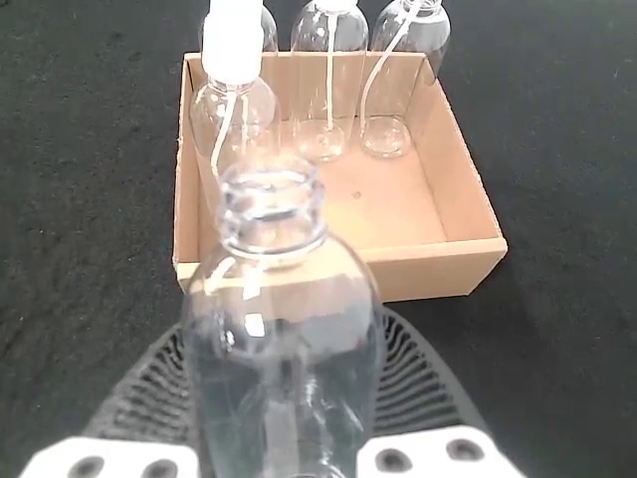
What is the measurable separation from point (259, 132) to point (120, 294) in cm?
11.1

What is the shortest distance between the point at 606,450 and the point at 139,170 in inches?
11.12

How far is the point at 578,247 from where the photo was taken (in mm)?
267

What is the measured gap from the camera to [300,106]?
26.9 cm

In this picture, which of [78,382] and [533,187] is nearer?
[78,382]

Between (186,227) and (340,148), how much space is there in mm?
115

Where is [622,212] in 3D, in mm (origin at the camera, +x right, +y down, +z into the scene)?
(193, -14, 282)

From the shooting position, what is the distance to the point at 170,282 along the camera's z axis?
0.236 meters

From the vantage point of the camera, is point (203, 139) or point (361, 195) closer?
point (203, 139)

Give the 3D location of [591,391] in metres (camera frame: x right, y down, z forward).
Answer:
(0.138, 0.078, 0.224)

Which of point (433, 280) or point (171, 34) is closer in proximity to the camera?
point (433, 280)

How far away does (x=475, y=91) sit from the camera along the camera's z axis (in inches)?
12.94

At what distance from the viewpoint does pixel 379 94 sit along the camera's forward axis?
27.2cm

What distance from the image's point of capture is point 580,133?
31.3cm

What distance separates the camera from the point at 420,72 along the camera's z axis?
256 millimetres

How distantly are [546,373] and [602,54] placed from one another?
27.3cm

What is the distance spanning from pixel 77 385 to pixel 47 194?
0.112 meters

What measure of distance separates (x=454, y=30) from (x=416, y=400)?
0.349 m

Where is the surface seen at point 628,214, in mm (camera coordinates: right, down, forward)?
(196, -12, 282)

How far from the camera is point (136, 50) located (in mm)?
312

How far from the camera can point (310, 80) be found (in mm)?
251
